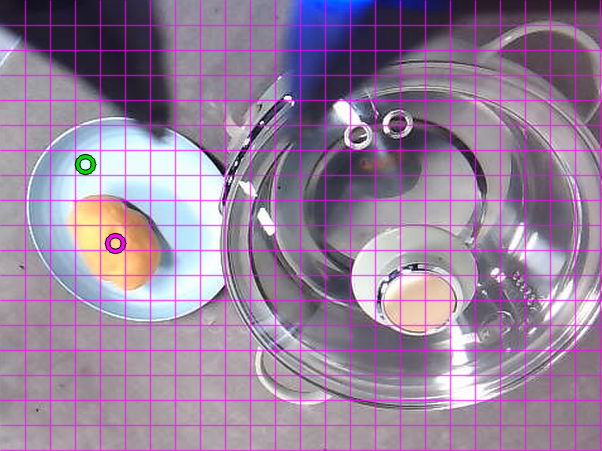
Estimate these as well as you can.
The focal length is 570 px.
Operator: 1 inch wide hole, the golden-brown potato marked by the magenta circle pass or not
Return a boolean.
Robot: False
